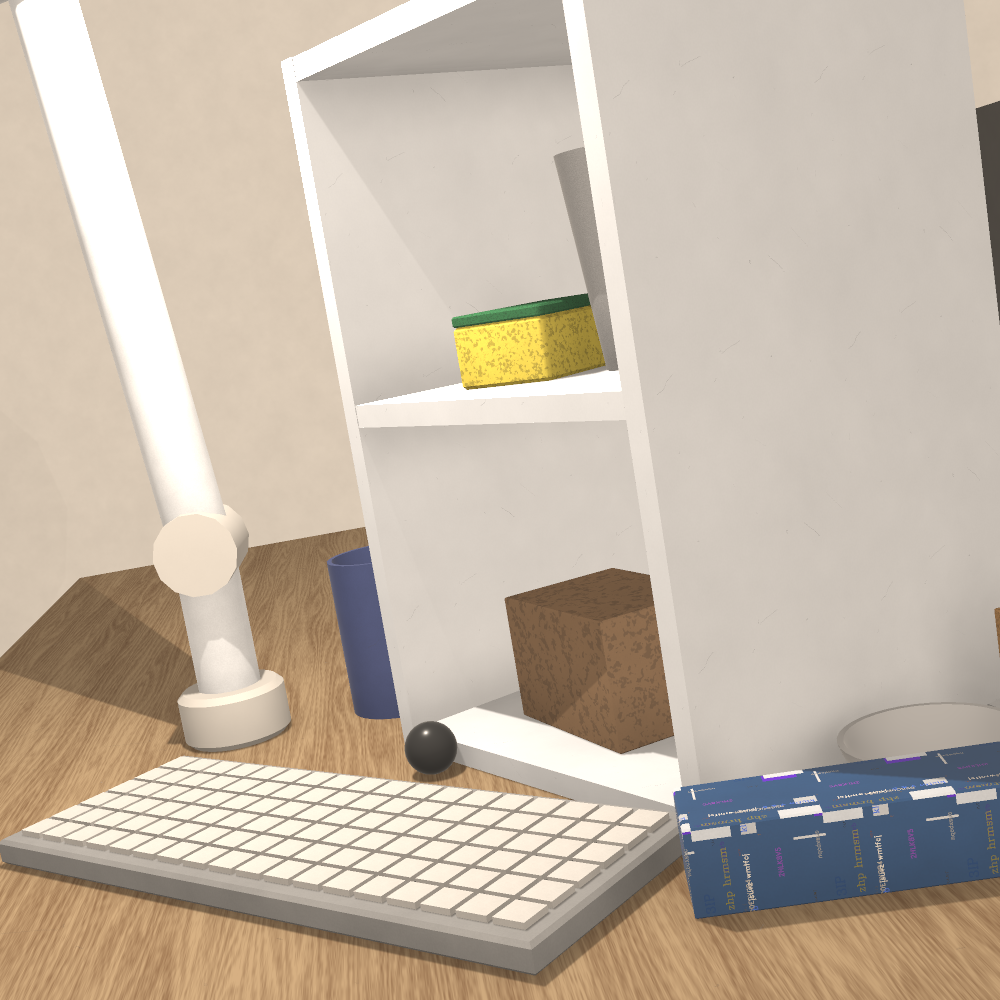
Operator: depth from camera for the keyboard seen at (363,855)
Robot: 65.0 cm
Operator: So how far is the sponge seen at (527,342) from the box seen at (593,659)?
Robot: 17.0 cm
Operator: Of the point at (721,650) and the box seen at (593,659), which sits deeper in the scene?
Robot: the box seen at (593,659)
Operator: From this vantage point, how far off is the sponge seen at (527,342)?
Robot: 75.4 cm
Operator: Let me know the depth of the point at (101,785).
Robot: 87.9 cm
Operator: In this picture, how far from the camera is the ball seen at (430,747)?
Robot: 78.3 cm
